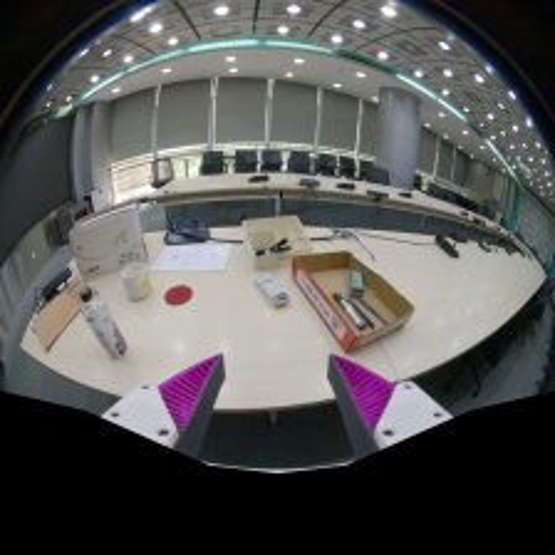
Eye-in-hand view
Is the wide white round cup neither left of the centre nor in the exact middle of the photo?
no
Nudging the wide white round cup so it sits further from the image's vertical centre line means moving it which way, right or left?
left
